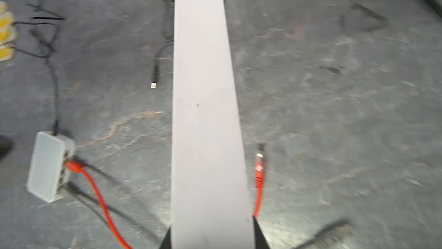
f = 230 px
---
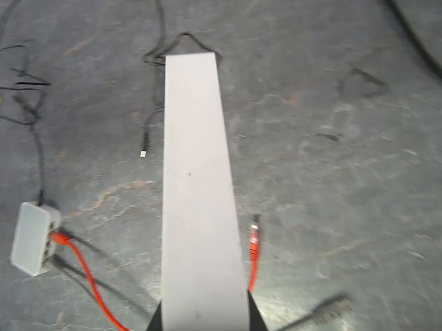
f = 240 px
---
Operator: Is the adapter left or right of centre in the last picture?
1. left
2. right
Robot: 1
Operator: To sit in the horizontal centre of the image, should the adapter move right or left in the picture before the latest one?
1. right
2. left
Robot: 1
